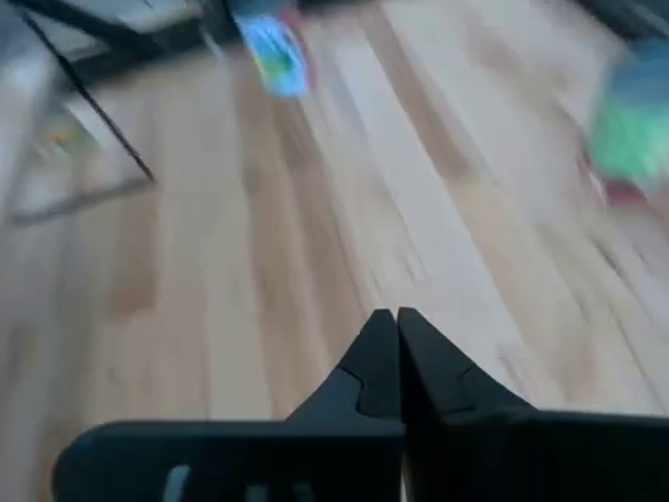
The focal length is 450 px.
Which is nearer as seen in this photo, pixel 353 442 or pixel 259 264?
pixel 353 442

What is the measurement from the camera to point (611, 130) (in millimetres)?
307

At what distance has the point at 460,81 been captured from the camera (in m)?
0.472

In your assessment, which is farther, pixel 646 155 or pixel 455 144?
pixel 455 144

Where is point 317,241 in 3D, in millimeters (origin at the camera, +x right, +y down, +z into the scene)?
(-15, -8, 388)

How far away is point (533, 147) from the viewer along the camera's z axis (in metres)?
0.394

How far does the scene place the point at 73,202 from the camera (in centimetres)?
50.4

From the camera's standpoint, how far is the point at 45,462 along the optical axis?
12.83 inches

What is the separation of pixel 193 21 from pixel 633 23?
0.572 metres

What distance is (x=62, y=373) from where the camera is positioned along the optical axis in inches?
14.55

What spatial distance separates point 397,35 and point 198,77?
265 mm

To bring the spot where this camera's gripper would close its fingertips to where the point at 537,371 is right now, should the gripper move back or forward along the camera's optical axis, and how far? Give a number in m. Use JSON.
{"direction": "forward", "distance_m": 0.174}

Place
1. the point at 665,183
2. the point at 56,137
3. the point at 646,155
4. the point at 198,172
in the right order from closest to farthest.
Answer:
the point at 646,155, the point at 665,183, the point at 198,172, the point at 56,137

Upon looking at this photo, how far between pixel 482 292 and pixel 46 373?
0.356m

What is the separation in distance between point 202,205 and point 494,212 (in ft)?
0.899

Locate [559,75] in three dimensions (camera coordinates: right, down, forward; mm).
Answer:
(222, -172, 441)

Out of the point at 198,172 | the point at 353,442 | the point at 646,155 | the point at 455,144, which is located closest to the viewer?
the point at 353,442

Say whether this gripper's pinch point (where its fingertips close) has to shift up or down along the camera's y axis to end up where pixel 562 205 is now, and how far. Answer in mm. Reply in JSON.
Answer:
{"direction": "up", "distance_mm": 55}

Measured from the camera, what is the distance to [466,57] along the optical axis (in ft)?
1.621

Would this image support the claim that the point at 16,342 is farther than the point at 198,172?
No

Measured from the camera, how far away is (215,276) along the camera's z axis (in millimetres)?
392

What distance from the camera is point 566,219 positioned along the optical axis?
1.126 feet

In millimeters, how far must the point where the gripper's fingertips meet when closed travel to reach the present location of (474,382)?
41

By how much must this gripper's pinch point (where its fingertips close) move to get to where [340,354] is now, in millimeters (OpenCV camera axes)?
(-8, 54, 213)

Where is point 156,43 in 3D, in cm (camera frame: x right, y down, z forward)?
(-25.1, -29.2, 64.1)

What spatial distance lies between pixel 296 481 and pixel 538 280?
1.048 feet

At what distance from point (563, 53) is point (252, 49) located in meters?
0.327
